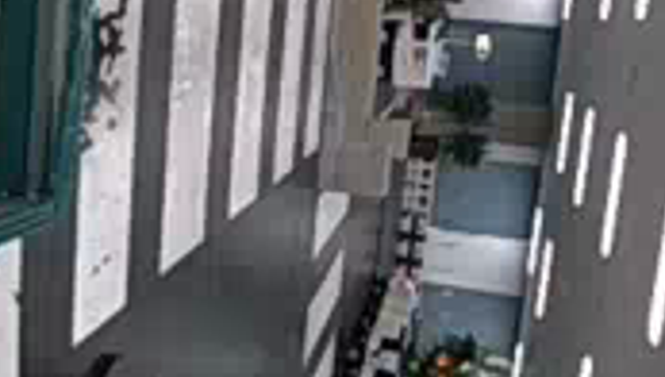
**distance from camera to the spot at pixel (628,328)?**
It's about 716.6 centimetres away.

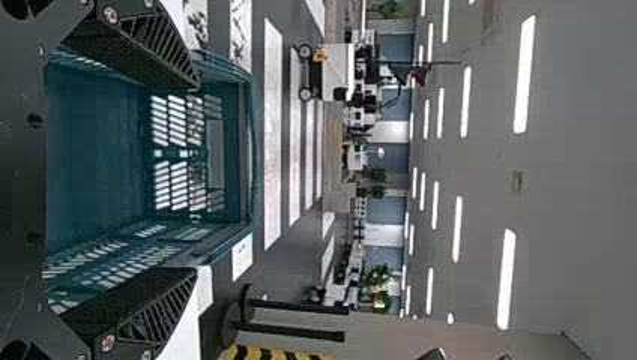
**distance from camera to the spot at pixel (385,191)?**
It's about 1408.5 centimetres away.

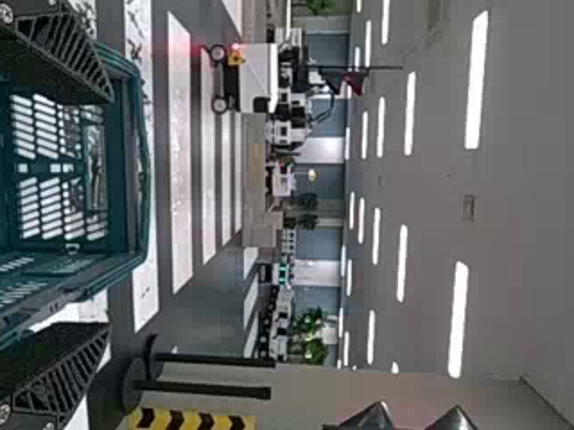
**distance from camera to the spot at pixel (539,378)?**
It's about 278.5 centimetres away.

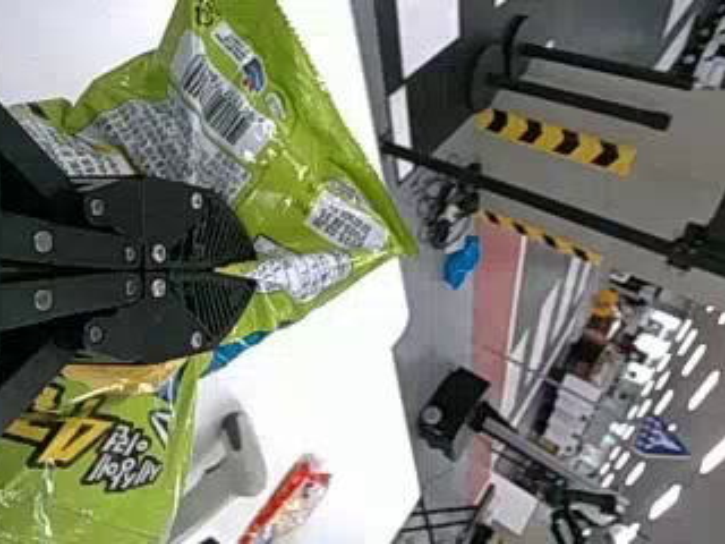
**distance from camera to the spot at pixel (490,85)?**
It's about 233.0 centimetres away.

